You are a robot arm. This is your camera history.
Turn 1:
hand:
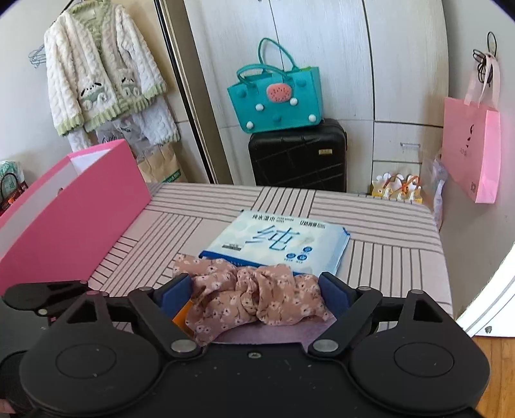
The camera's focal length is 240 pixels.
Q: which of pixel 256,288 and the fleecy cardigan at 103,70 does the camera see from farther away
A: From the camera's viewpoint, the farther of pixel 256,288 and the fleecy cardigan at 103,70 is the fleecy cardigan at 103,70.
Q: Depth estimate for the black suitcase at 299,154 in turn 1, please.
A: From the lens, the black suitcase at 299,154 in turn 1 is about 80.6 cm away.
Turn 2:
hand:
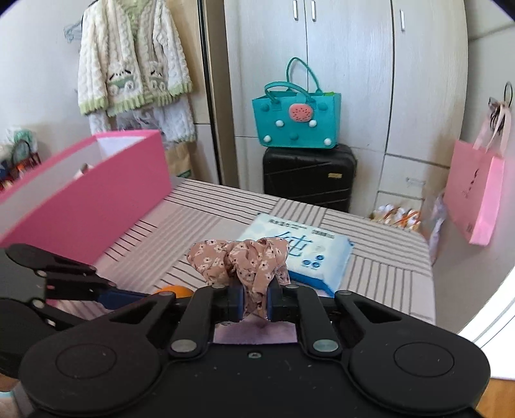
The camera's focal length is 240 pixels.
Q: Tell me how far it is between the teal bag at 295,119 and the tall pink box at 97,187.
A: The direct distance between the teal bag at 295,119 and the tall pink box at 97,187 works out to 69.7 cm.
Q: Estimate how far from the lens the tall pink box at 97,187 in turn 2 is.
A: The range from the camera to the tall pink box at 97,187 in turn 2 is 24.4 cm.
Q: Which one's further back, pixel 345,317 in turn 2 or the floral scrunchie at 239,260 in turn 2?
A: Comparing how far pixel 345,317 in turn 2 and the floral scrunchie at 239,260 in turn 2 are from the camera, the farther is the floral scrunchie at 239,260 in turn 2.
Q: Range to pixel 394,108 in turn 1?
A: The distance between the lens and pixel 394,108 in turn 1 is 77.1 cm.
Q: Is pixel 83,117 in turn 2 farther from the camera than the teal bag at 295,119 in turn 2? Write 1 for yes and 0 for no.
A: 1
